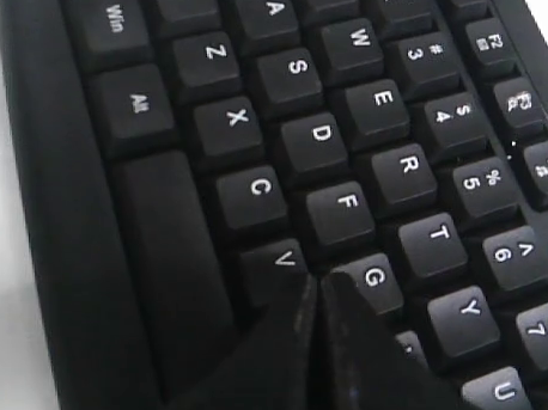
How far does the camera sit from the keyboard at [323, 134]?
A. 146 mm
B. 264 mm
A

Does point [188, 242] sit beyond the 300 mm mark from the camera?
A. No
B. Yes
A

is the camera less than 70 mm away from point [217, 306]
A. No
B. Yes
A

